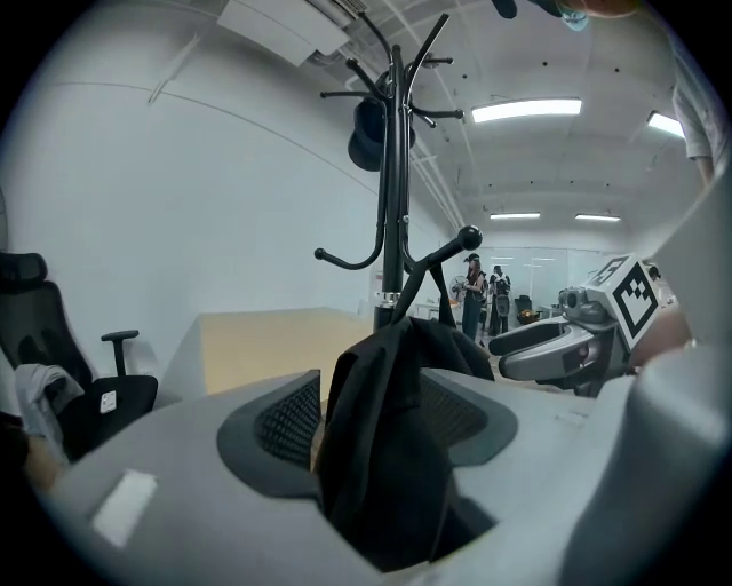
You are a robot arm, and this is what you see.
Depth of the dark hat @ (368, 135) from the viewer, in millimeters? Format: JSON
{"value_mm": 260}
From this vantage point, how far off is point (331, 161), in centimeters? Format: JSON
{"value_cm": 138.8}
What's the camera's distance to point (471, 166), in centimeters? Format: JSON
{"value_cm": 282.5}
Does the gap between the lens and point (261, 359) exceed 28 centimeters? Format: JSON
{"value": true}
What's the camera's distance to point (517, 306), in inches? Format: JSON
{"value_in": 155.4}
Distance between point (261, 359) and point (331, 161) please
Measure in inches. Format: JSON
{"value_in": 66.8}
